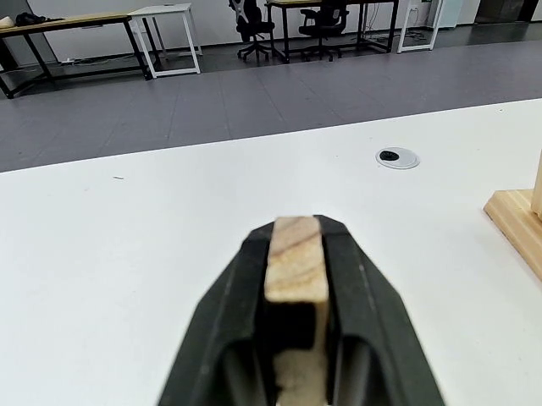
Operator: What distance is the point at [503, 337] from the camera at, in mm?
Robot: 176
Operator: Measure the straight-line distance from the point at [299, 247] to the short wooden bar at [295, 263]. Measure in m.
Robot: 0.006
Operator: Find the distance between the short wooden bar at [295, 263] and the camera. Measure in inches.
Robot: 2.6
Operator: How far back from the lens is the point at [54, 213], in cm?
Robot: 29.5
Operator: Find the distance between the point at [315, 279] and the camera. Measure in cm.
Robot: 6.1
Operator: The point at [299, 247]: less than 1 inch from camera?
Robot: nope
